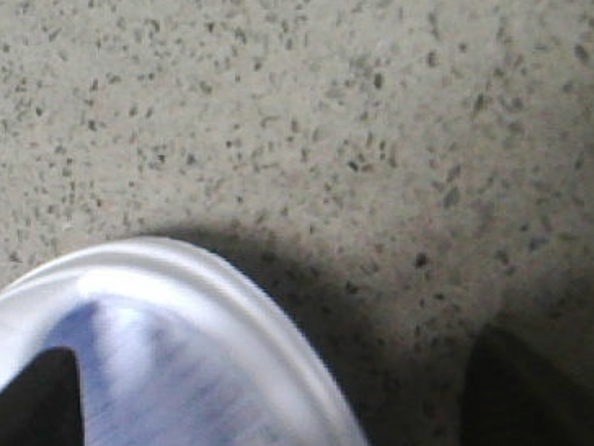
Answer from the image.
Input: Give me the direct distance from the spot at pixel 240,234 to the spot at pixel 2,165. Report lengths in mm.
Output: around 75 mm
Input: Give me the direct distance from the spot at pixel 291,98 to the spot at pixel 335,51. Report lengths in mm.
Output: around 13 mm
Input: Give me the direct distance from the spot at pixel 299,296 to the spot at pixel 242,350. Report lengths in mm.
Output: around 25 mm
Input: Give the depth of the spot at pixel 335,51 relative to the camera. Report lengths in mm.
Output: around 153 mm
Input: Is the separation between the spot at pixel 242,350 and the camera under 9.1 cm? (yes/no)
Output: no
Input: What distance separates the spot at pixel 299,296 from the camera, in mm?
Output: around 150 mm
